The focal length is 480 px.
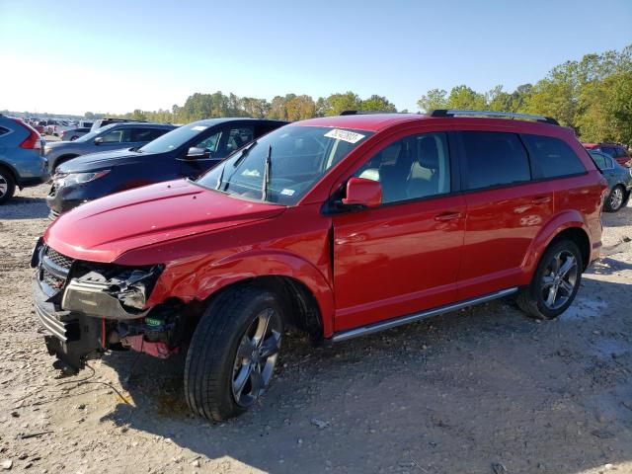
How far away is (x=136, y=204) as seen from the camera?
10.7ft

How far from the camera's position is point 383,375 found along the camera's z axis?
3.52 metres

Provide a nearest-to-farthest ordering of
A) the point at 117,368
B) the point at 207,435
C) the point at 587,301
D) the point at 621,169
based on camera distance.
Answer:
the point at 207,435, the point at 117,368, the point at 587,301, the point at 621,169

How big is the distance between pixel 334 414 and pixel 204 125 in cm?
509

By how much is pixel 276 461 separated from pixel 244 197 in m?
1.68

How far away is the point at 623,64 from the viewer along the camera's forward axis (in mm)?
55188

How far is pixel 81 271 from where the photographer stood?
106 inches

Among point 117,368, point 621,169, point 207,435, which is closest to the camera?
point 207,435

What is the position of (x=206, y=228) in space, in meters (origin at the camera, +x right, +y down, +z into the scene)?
(-0.63, -0.05, 2.78)

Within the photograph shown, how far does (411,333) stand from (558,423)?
1.41 meters

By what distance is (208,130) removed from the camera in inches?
268

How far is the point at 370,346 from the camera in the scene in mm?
3965

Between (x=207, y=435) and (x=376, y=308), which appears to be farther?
(x=376, y=308)

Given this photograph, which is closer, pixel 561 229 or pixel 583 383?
pixel 583 383

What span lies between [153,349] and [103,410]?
0.67 meters

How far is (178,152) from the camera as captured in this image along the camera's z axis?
21.3ft

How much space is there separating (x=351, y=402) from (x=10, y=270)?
4.35 meters

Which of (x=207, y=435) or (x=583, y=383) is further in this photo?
(x=583, y=383)

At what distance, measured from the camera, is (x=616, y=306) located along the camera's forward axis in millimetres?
5156

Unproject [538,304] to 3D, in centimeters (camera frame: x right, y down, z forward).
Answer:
(213, 65, 456)

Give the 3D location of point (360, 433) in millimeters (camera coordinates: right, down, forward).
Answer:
(269, 1172, 2855)

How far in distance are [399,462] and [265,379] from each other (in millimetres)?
963

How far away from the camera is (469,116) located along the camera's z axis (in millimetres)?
4098
